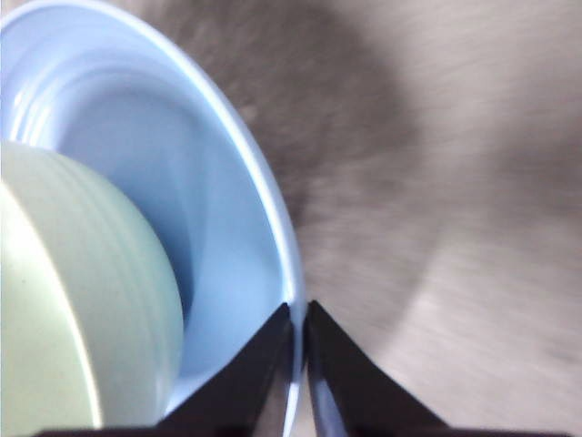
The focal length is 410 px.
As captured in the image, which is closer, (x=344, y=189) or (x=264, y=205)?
(x=264, y=205)

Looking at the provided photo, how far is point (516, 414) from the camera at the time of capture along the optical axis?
144mm

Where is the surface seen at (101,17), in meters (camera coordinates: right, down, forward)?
(-0.061, -0.062, 0.128)

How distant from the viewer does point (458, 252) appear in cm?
14.8

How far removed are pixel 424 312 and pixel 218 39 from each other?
0.480 feet

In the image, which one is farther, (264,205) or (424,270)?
(424,270)

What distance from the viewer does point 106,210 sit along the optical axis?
0.419ft

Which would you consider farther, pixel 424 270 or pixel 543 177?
pixel 424 270

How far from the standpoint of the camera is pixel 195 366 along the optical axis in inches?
6.58

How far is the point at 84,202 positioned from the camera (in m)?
0.121

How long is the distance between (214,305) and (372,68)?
0.108m

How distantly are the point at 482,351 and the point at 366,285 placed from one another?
47 mm

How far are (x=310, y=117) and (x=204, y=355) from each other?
10.5 cm

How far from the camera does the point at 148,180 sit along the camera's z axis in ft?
0.520

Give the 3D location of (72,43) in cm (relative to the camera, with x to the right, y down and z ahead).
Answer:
(-7.7, -6.0, 14.1)

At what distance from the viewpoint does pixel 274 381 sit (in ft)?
0.276

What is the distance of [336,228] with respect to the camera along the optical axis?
6.64 inches
